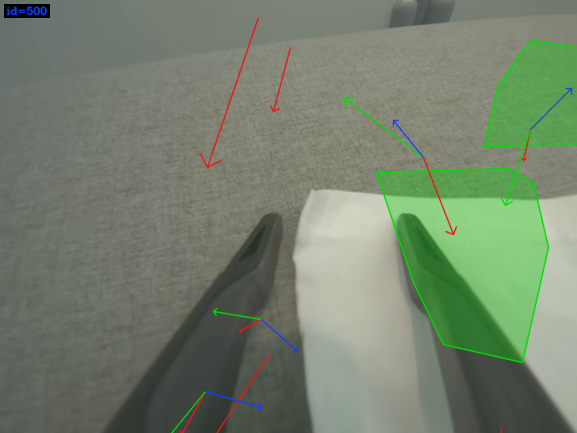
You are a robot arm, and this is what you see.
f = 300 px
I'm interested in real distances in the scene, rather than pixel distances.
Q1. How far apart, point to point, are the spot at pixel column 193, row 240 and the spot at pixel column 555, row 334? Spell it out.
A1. Five inches

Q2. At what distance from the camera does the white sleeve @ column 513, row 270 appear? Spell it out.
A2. Four inches

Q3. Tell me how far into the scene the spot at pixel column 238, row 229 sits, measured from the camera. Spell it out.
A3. Four inches

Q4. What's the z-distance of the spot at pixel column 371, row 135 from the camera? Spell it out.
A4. Five inches

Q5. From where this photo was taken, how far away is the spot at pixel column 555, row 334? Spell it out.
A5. Three inches

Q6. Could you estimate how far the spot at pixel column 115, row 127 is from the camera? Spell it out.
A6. Five inches

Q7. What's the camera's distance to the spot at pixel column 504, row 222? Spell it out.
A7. Four inches

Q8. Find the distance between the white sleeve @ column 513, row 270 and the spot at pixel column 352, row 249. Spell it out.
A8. Two inches

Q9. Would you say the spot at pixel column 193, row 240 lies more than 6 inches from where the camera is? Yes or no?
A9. No

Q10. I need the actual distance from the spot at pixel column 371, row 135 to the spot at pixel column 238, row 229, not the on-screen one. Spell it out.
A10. Three inches

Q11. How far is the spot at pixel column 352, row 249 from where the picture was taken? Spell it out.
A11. Four inches

